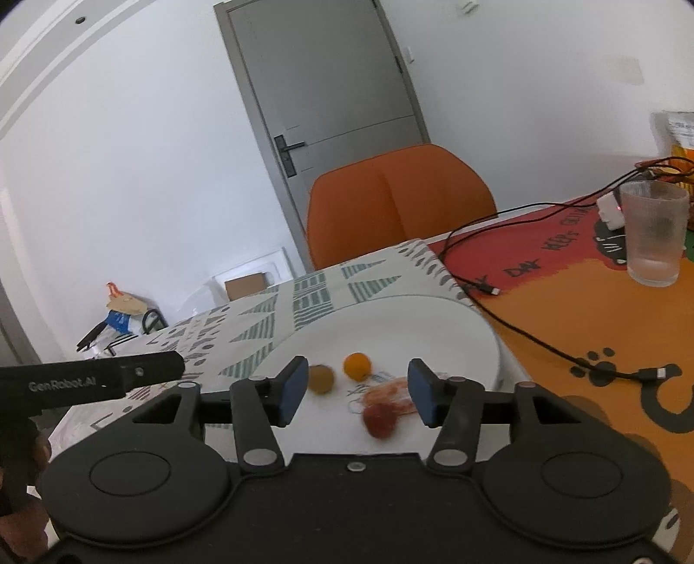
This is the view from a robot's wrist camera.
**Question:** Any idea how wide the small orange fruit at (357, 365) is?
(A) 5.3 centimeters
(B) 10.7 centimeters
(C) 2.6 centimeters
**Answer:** (C) 2.6 centimeters

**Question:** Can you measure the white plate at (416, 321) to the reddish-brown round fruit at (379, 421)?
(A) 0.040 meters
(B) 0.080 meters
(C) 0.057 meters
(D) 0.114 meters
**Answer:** (D) 0.114 meters

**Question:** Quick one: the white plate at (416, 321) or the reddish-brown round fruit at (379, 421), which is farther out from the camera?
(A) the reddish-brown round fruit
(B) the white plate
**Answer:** (B) the white plate

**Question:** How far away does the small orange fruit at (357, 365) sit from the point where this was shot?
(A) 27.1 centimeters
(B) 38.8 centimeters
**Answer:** (A) 27.1 centimeters

